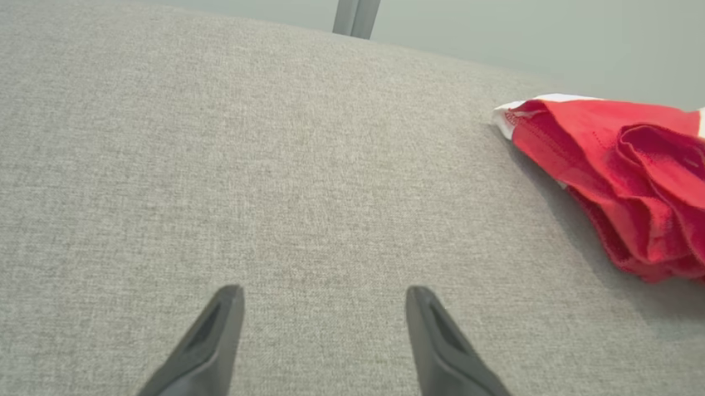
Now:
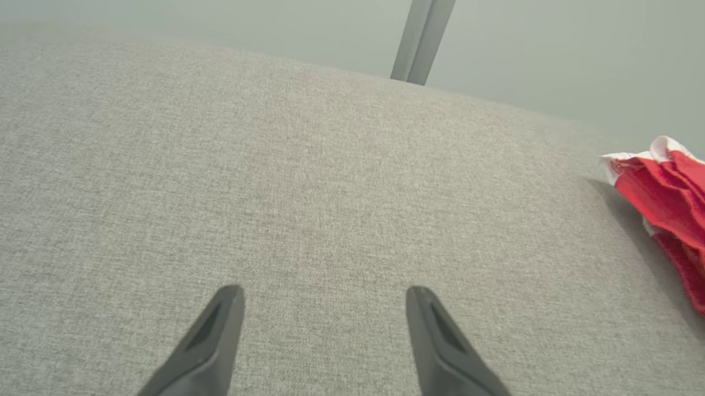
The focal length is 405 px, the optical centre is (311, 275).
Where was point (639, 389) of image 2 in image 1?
[594, 375]
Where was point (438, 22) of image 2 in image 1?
out of view
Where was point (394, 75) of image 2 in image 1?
[335, 27]
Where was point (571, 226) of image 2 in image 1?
[521, 194]
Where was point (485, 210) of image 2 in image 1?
[428, 182]
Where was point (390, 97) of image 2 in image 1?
[324, 54]
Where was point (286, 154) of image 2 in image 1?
[200, 130]
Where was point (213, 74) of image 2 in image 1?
[115, 34]
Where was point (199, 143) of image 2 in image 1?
[93, 122]
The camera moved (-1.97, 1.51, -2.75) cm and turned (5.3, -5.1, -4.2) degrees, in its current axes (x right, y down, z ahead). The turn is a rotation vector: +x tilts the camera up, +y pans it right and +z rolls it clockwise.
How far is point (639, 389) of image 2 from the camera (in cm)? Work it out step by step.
Match in image 1: (594, 375)
Lens distortion: too large to triangulate
Estimated depth ≈ 18.7 cm
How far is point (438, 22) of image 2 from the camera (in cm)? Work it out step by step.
Match in image 1: out of view, so can't triangulate
Estimated depth ≈ 67.9 cm
